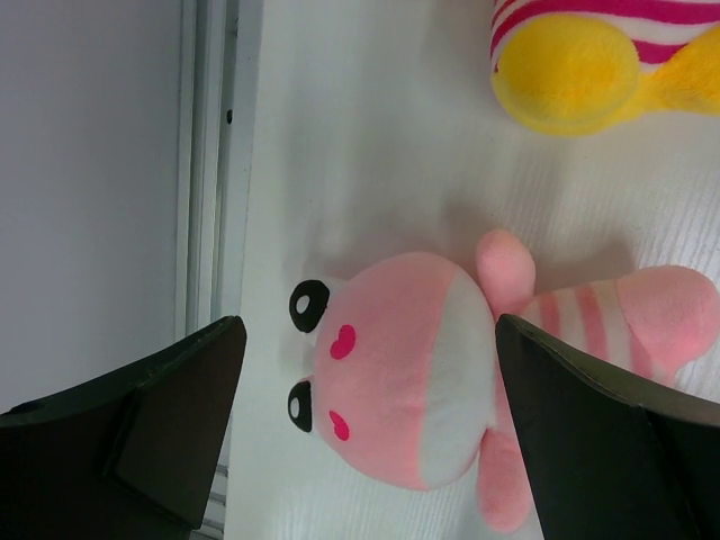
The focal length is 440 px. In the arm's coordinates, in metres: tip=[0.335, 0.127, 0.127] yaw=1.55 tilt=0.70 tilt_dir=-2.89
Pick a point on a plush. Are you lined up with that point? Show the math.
Plush: pixel (403, 396)
Going straight down, the gripper lands at: (394, 291)
Offset right in the picture ≈ 0.008 m
Offset up in the picture ≈ -0.040 m
Picture right, in the arm's axes = (cos(yaw), sin(yaw)) = (cos(1.55), sin(1.55)) = (0.021, 1.000)
Picture up, in the arm's axes = (-sin(yaw), cos(yaw)) = (-1.000, 0.021)
Move = offset right · picture right + offset up · picture up = 0.008 · (0.021, 1.000) + (-0.040) · (-1.000, 0.021) = (0.040, 0.007) m
Goal = tip + move = (0.335, 0.127) + (0.040, 0.007) = (0.375, 0.134) m
Distance to move = √(0.040² + 0.007²) = 0.041 m
Lined up (within 0.02 m)? 0.041 ≥ 0.02, so no
